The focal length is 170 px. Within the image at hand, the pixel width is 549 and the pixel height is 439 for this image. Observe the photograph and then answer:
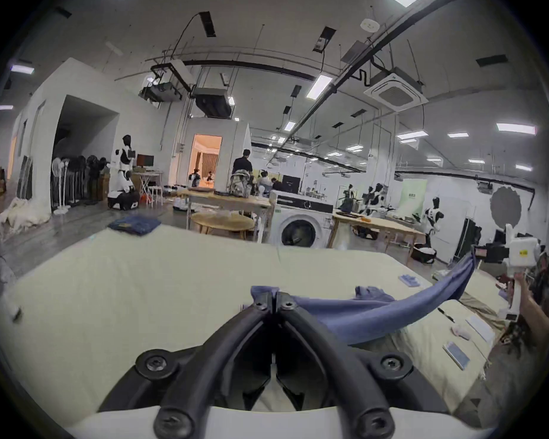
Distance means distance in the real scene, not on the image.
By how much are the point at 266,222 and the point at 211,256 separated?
1.00 m

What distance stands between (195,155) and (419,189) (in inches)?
320.02

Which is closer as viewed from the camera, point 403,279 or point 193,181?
point 403,279

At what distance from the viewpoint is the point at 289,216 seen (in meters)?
1.59

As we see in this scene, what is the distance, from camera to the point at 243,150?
19.870ft

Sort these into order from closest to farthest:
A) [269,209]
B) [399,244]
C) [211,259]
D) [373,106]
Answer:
[211,259]
[269,209]
[399,244]
[373,106]

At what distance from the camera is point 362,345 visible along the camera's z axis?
1.176 feet

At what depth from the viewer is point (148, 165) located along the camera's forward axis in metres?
4.23

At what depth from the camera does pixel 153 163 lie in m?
4.46

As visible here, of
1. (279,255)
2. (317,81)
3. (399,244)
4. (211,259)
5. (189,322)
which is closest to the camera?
(189,322)

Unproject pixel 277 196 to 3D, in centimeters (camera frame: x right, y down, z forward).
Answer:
(3.0, -21.6, 154.5)

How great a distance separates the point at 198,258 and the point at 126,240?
15.42 inches

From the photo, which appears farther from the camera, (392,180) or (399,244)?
(392,180)

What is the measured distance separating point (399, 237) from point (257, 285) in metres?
5.26

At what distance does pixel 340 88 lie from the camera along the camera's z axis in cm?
505.8

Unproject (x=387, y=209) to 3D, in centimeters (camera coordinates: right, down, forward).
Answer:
(320.7, -27.8, 410.5)

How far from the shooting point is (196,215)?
73.02 inches

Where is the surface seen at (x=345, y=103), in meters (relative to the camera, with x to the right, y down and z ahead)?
(3.245, -5.264, 6.058)

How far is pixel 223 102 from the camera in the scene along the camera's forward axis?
4.45 meters

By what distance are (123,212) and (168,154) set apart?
3.35 metres

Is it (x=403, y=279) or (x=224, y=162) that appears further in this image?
(x=224, y=162)

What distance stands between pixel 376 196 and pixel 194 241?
4638 millimetres

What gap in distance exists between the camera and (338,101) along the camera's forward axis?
6100 millimetres
